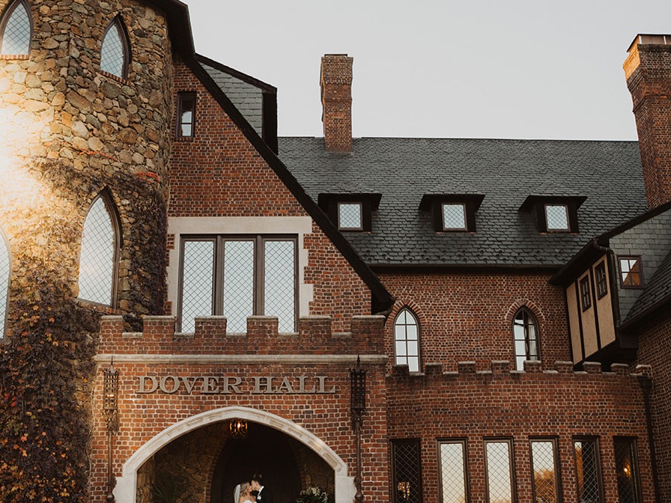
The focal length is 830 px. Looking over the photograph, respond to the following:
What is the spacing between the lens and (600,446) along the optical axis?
17601mm

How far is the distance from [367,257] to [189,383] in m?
8.78

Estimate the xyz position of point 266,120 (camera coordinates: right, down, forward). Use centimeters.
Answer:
(-166, -314, 2016)

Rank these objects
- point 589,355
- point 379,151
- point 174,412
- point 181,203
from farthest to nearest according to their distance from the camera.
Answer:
point 379,151, point 589,355, point 181,203, point 174,412

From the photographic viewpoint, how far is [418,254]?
851 inches

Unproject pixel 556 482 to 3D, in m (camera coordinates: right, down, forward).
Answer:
(4.62, 4.84, 17.40)

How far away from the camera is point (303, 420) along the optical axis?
532 inches

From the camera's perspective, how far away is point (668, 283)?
1744cm

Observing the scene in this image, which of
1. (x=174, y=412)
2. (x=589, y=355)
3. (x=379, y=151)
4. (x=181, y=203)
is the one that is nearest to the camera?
(x=174, y=412)

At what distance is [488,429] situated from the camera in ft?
57.3

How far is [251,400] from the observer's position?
13541mm

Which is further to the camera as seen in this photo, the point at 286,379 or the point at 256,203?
the point at 256,203

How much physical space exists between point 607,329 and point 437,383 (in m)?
4.46

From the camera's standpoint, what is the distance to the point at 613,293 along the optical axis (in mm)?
19059

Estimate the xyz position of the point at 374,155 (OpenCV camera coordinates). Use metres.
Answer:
(1.20, -3.02, 26.49)

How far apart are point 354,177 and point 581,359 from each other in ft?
27.8

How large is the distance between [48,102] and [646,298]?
1287 centimetres

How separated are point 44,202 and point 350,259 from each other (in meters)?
5.76

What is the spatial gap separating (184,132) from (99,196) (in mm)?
3047

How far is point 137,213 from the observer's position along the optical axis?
48.8 feet

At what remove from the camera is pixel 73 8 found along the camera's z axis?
14.9m

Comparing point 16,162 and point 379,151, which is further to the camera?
point 379,151

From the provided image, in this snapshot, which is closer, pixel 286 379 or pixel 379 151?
pixel 286 379
